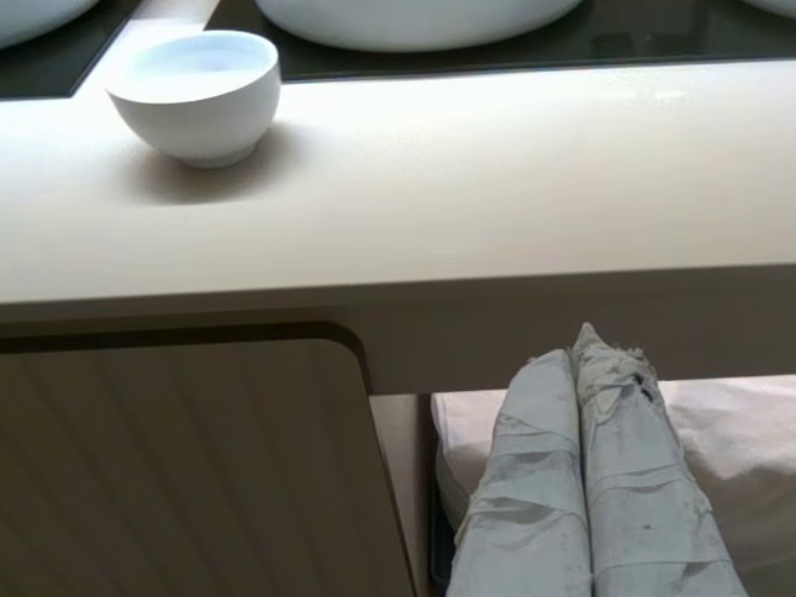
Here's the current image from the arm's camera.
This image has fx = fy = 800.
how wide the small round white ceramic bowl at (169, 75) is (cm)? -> 10.0 centimeters wide.
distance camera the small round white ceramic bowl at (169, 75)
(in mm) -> Roughly 543 millimeters.
